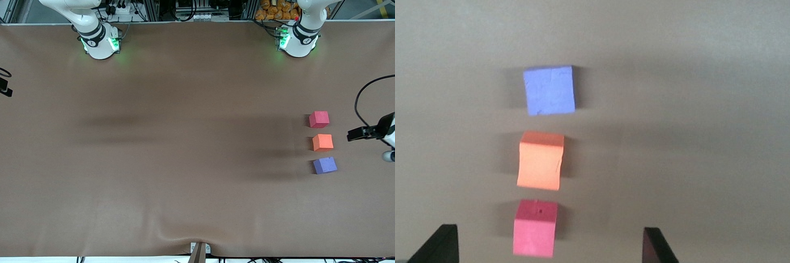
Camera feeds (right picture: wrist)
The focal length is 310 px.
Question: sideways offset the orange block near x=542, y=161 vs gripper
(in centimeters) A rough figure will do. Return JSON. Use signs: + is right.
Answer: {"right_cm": -3}

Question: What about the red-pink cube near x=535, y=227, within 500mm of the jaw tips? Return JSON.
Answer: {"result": true}

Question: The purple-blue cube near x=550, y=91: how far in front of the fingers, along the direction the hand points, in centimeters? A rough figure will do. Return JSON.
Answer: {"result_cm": 25}

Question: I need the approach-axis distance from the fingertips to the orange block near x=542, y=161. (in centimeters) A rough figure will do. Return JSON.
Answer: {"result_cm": 27}

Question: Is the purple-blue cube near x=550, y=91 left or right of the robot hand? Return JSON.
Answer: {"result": "left"}

